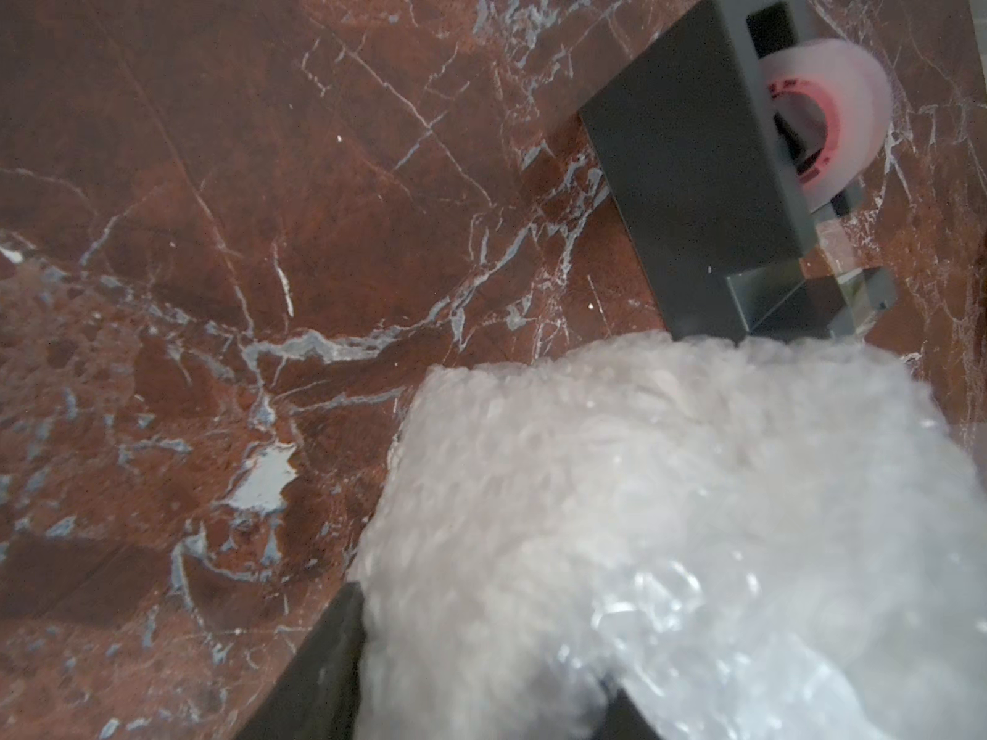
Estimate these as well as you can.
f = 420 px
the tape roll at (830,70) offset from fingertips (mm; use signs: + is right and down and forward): [+111, -106, +81]
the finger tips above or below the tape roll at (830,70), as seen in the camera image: below
